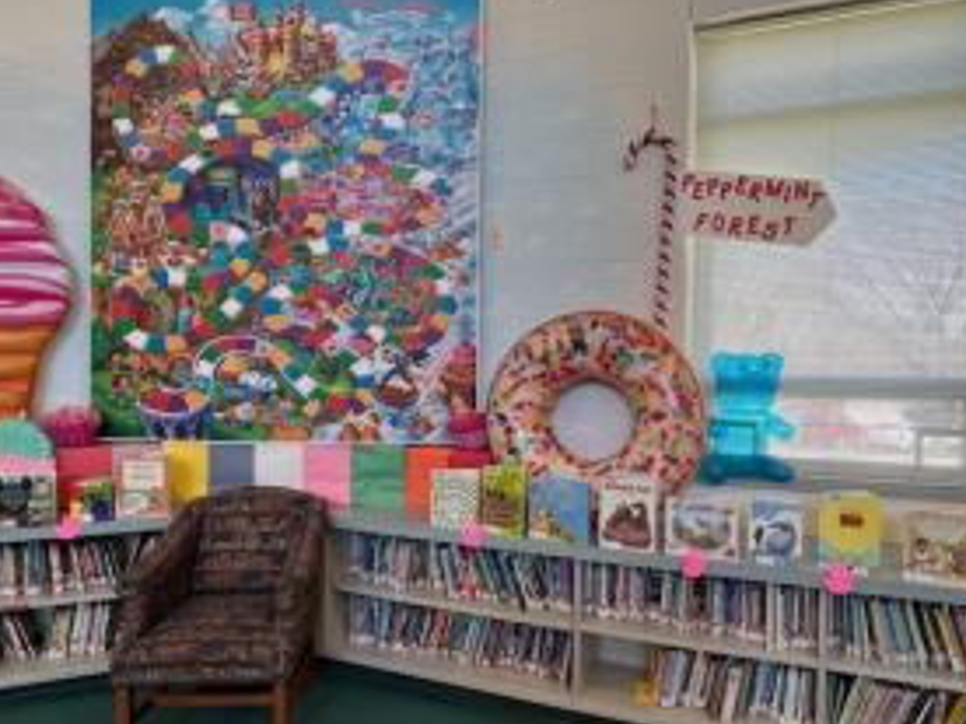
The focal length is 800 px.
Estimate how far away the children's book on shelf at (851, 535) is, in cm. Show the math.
Opposite edges: (855, 492), (855, 568)
Physical span: about 24.6 cm
Span in the image = 568 - 492 = 76 px
Distance = focal length * physical span / span in the image = 800 * 24.6 / 76 = 258.9 cm
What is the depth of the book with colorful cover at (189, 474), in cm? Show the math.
Opposite edges: (174, 440), (178, 507)
Physical span: about 28.5 cm
Span in the image = sqrt((178 - 174)^2 + (507 - 440)^2) = 67 px
Distance = focal length * physical span / span in the image = 800 * 28.5 / 67 = 340.3 cm
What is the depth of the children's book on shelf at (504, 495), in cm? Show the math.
Opposite edges: (508, 461), (504, 537)
Physical span: about 29.0 cm
Span in the image = sqrt((508 - 504)^2 + (537 - 461)^2) = 76 px
Distance = focal length * physical span / span in the image = 800 * 29.0 / 76 = 305.3 cm
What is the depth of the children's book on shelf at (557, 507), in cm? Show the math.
Opposite edges: (560, 472), (560, 541)
Physical span: about 25.6 cm
Span in the image = 541 - 472 = 69 px
Distance = focal length * physical span / span in the image = 800 * 25.6 / 69 = 296.8 cm
